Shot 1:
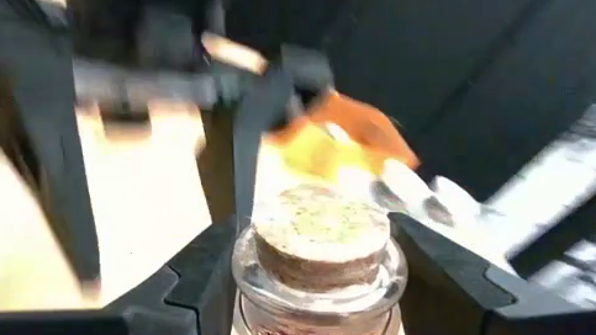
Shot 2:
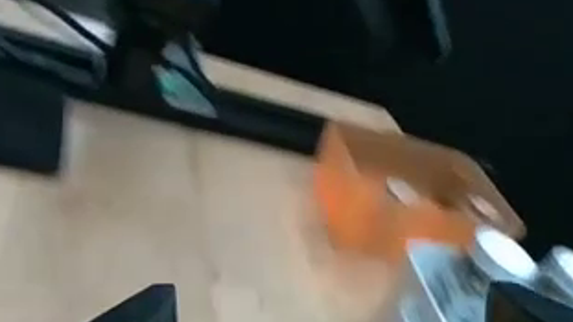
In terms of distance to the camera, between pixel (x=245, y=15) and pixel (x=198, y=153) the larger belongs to pixel (x=245, y=15).
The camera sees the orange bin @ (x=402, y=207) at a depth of 21.0 inches.
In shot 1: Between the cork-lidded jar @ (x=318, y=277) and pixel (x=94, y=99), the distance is 4.8 inches.
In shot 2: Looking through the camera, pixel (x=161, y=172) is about 20.2 inches away.
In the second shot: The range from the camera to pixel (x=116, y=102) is 22.0 inches.
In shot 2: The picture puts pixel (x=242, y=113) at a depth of 25.0 inches.
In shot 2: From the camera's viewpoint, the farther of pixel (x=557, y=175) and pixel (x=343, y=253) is pixel (x=557, y=175).
